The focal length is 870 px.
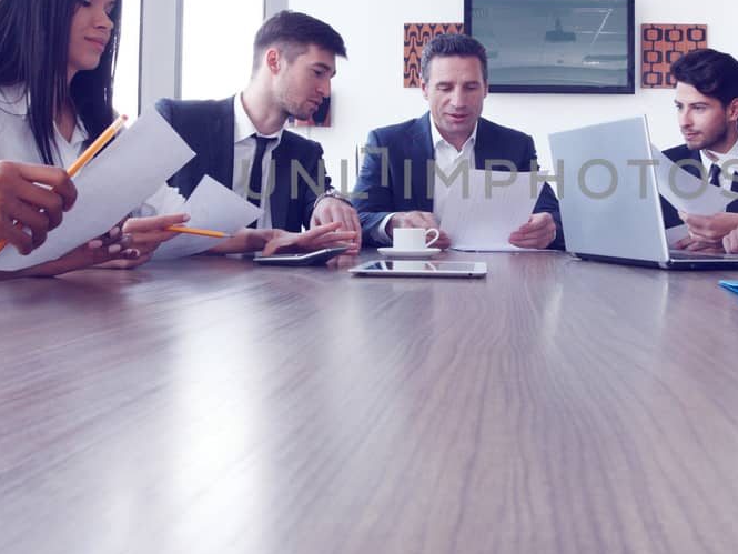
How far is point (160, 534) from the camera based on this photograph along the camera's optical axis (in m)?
0.28

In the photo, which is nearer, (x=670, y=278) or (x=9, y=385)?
(x=9, y=385)

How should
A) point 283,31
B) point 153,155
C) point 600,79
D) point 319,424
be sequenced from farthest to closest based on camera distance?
point 600,79 > point 283,31 > point 153,155 > point 319,424

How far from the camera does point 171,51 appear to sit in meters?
3.74

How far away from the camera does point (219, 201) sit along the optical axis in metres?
1.49

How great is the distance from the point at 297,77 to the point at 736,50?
3.58m

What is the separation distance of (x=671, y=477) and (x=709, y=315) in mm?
533

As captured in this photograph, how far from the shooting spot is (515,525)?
28 cm

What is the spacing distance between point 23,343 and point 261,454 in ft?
1.18

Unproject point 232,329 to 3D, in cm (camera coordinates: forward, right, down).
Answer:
(74, -11, 4)

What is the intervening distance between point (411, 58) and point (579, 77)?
107 cm

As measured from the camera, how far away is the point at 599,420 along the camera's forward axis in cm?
41

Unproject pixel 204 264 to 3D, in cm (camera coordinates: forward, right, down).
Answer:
(149, -26, -3)

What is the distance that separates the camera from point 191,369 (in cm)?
56

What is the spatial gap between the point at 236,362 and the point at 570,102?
5.10 m

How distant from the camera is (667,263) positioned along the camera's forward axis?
4.56ft

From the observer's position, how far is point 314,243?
1.64 m

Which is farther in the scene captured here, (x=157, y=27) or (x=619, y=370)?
(x=157, y=27)

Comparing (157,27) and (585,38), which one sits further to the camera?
(585,38)

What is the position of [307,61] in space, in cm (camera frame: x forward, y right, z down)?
(273, -19, -68)

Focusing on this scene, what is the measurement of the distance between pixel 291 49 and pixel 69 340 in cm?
220

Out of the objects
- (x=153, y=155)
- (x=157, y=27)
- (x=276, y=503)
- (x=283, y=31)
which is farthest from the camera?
(x=157, y=27)

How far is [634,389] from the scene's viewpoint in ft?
1.58
